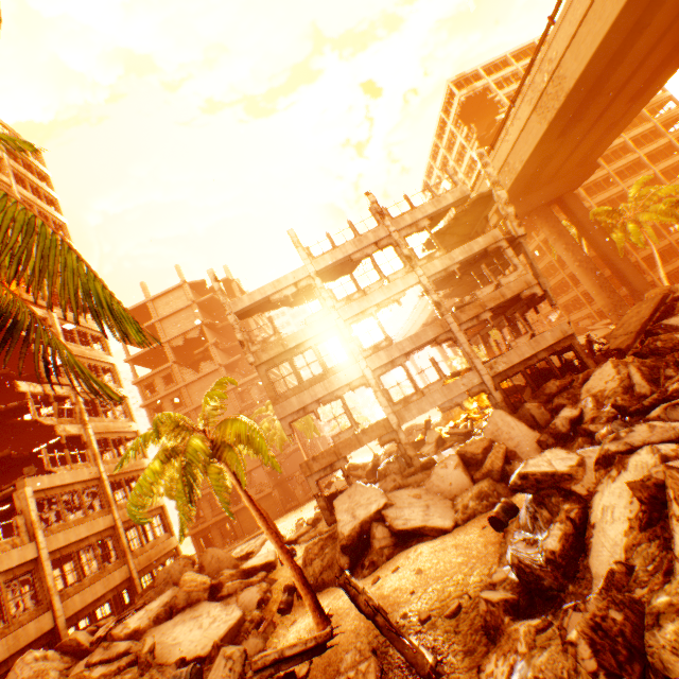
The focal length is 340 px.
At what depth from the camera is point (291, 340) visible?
17750 millimetres

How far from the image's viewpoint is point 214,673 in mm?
8664

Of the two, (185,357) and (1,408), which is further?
(185,357)

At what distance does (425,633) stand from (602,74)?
31.1 m

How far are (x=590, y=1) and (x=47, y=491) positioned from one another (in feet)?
122

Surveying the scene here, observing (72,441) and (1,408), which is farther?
(72,441)

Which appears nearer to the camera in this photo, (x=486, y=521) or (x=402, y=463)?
(x=486, y=521)

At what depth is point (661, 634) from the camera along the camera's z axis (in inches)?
143

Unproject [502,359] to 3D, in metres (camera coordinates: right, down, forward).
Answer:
(8.07, 0.97, 16.83)

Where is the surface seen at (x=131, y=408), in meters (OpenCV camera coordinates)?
(-16.71, 5.57, 27.22)

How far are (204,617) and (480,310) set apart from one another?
59.5 ft

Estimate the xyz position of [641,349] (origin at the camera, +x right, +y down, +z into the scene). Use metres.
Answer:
(10.93, 0.37, 12.30)

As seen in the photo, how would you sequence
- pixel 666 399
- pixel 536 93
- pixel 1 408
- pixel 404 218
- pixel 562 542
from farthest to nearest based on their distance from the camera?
pixel 536 93
pixel 1 408
pixel 404 218
pixel 666 399
pixel 562 542

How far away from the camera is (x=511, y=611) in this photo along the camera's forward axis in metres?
6.54

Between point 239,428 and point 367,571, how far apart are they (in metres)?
6.57

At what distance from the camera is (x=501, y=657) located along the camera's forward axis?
5.75m

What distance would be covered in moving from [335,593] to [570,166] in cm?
3796

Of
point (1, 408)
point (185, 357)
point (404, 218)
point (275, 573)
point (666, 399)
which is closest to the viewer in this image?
point (666, 399)

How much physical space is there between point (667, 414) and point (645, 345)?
4919 mm

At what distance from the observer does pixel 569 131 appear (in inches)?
1005

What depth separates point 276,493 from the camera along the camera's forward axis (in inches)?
1473

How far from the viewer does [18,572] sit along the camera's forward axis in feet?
47.8

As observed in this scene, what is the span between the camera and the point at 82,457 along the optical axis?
86.3 ft
